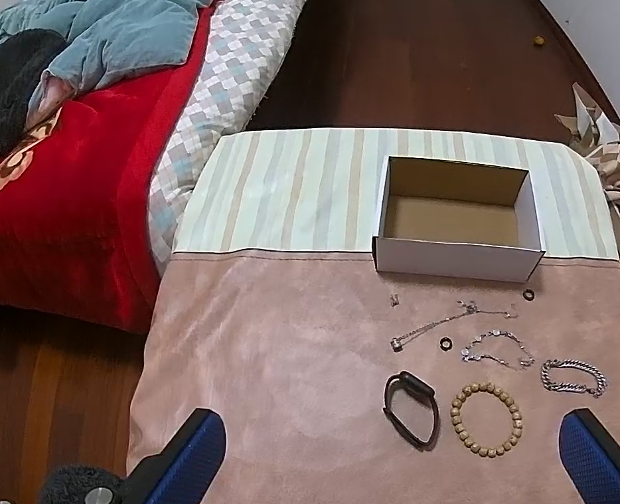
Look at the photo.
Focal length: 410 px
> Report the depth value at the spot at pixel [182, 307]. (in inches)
18.9
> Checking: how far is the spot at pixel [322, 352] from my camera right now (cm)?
42.3
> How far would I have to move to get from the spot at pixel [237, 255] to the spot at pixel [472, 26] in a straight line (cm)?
172.9
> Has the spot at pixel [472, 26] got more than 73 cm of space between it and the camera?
yes
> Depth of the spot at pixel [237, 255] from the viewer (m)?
0.506
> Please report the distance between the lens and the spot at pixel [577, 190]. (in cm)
47.9
